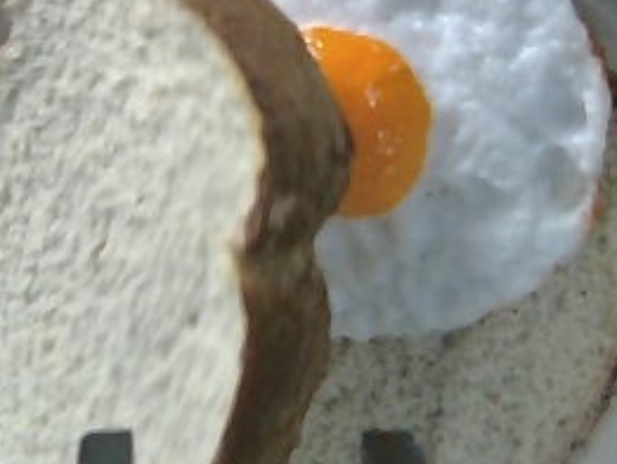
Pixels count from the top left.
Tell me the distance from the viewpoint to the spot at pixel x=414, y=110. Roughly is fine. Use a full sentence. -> The z-distance from the camera to the spot at pixel x=414, y=110 is 20 centimeters.
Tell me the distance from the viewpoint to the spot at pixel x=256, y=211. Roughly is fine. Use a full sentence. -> The z-distance from the camera to the spot at pixel x=256, y=211 is 16 centimeters.
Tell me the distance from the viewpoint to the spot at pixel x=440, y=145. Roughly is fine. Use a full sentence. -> The z-distance from the camera to the spot at pixel x=440, y=145 is 20 centimeters.
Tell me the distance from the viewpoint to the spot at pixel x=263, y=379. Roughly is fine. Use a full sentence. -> The z-distance from the camera to the spot at pixel x=263, y=379 is 17 centimeters.
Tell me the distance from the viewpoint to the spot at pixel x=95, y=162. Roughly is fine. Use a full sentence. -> The z-distance from the camera to the spot at pixel x=95, y=162 is 18 centimeters.
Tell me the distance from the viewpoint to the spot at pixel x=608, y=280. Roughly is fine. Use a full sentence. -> The z-distance from the camera to the spot at pixel x=608, y=280 is 21 centimeters.
